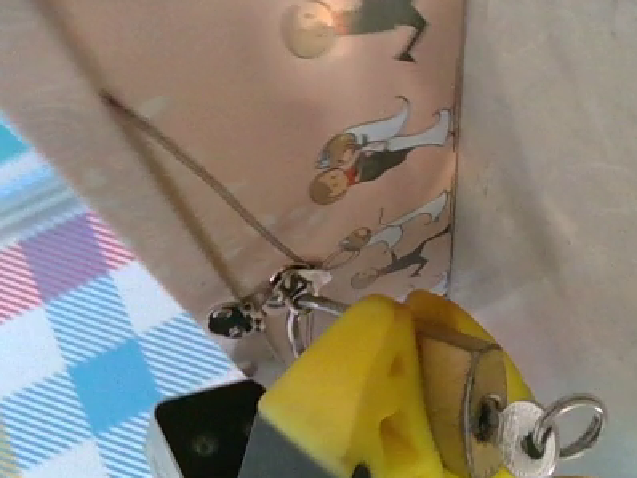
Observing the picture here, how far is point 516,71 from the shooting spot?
0.119 meters

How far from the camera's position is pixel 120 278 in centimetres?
78.0

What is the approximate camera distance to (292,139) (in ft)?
0.460

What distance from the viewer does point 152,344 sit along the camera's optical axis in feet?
2.466

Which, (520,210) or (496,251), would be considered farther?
(496,251)

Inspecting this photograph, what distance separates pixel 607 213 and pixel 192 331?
0.685m

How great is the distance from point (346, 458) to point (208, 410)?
0.349 feet

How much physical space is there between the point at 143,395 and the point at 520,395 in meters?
0.656

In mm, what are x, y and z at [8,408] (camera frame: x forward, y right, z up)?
(742, -356, -196)

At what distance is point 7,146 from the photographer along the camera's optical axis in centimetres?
71.3

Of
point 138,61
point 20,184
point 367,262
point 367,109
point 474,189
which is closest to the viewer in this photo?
point 138,61

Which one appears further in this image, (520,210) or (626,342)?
(520,210)

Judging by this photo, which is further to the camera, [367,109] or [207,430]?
[207,430]

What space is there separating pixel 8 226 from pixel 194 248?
0.732 m

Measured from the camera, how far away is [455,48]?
13.7cm

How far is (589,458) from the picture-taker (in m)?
0.174

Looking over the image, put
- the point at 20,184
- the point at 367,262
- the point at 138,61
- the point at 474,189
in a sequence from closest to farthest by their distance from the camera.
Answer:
1. the point at 138,61
2. the point at 474,189
3. the point at 367,262
4. the point at 20,184

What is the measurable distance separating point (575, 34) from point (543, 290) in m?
0.075

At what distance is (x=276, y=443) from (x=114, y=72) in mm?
81

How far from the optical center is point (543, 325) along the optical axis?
0.541ft

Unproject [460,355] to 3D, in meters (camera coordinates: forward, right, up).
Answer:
(0.123, 0.028, -0.023)

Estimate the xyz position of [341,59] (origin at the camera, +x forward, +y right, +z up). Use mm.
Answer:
(128, 5, 36)

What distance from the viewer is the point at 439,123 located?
157mm
